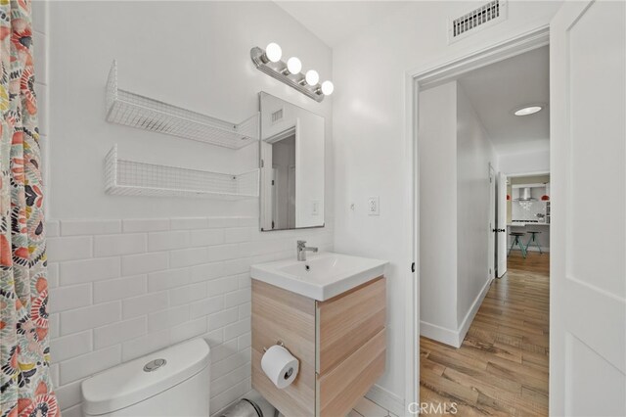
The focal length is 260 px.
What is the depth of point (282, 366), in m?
1.159
